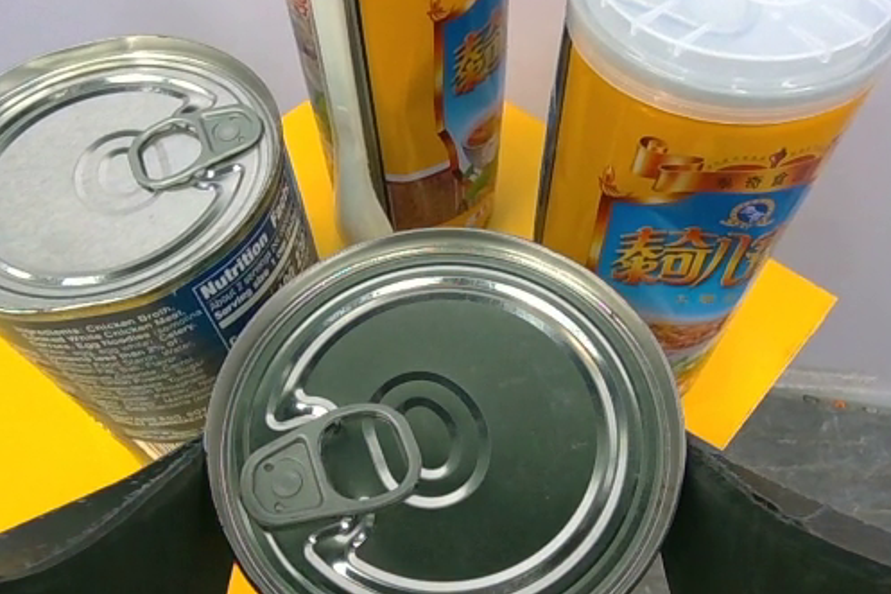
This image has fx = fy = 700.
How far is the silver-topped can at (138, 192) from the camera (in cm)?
16.4
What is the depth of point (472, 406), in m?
0.119
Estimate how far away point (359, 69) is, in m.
0.196
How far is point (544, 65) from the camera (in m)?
0.403
